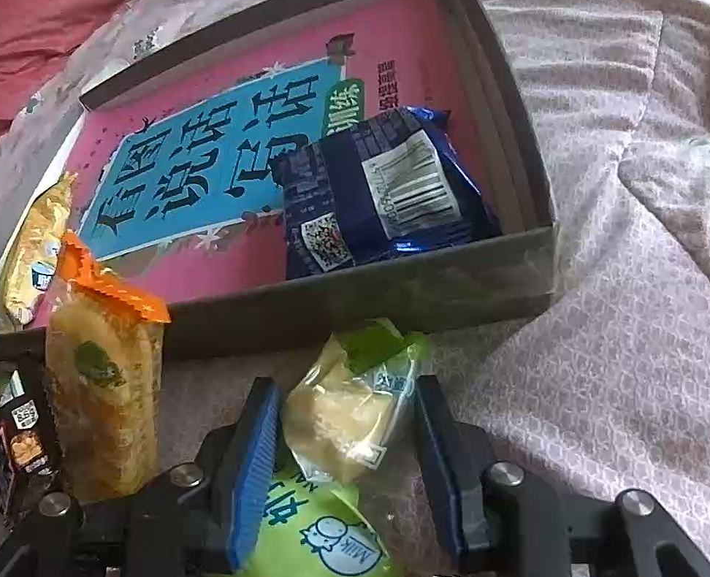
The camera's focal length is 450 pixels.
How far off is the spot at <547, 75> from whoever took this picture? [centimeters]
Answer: 16.9 centimeters from the camera.
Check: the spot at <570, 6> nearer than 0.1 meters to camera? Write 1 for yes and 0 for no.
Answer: 0
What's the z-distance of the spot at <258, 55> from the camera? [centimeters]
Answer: Close to 25.7 centimeters.
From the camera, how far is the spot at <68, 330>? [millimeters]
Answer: Estimated at 103 millimeters.
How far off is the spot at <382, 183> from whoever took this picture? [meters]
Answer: 0.121 meters, roughly.
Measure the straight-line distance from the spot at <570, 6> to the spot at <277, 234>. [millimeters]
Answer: I get 199 millimeters.
